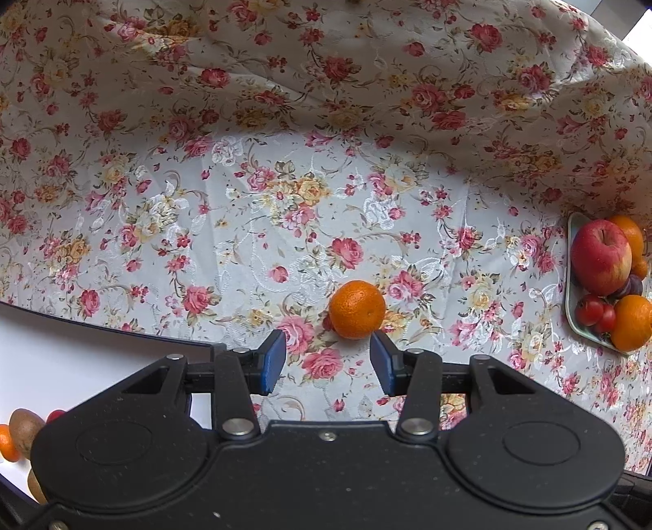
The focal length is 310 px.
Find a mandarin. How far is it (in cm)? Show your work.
Position in the image: (357, 309)
Edge pixels: (357, 280), (357, 339)
Apparent size = 339 - 280 = 59 px
Real size ≈ 4.0 cm
Distance = focal length · real size / apparent size = 310 · 4.0 / 59 = 21.0 cm
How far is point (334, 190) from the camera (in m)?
0.248
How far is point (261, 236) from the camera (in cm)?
23.2
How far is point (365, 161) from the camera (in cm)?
25.9
